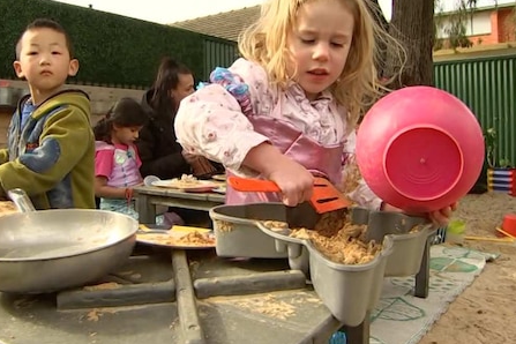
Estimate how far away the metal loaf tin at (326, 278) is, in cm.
67.7
